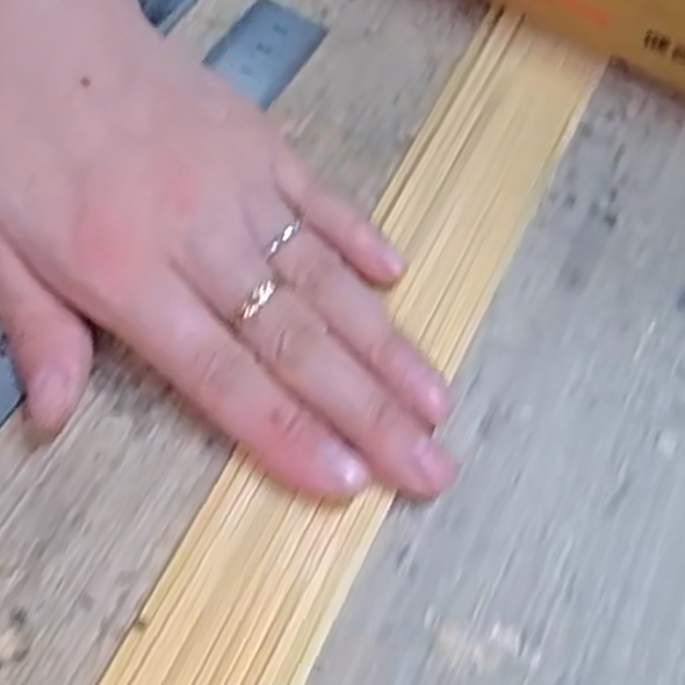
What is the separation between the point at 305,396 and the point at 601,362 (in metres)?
0.08

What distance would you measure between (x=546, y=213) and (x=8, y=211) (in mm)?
147

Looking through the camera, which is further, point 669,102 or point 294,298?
point 669,102

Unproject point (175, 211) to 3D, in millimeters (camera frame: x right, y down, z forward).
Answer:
(-41, -33, 221)

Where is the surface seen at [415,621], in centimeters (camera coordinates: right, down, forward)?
(1.7, 6.4, 21.5)

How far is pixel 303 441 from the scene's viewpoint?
0.713 ft

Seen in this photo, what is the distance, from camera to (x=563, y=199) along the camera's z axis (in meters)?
0.26

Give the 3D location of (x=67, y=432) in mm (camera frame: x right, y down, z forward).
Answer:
(-69, 22, 227)

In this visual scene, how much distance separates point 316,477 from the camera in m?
0.22

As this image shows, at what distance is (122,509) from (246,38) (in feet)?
0.49

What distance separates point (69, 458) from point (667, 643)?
14.9 centimetres

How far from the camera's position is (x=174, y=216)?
221 millimetres

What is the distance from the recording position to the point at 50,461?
22.5cm

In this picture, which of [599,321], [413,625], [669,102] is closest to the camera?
[413,625]

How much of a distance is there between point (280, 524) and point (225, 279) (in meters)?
0.06

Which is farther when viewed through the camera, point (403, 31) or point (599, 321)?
point (403, 31)

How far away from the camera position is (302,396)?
0.724ft

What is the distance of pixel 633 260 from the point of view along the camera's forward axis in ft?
0.84

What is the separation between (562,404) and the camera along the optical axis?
237mm

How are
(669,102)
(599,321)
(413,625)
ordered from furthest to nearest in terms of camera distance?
(669,102)
(599,321)
(413,625)

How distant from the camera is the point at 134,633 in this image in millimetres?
208

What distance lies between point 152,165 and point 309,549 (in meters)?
0.10

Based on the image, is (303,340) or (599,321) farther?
(599,321)
